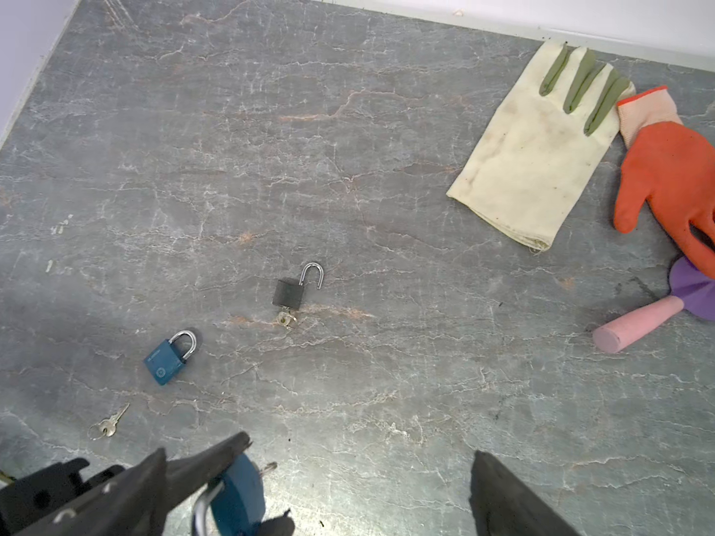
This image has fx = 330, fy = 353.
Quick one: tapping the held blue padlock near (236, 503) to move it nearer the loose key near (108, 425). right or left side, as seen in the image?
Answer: right
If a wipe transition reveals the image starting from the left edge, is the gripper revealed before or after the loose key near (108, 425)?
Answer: after
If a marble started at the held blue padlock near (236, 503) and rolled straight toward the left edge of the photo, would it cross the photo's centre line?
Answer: no
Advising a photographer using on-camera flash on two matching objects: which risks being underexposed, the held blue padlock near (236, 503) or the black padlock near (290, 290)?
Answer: the black padlock
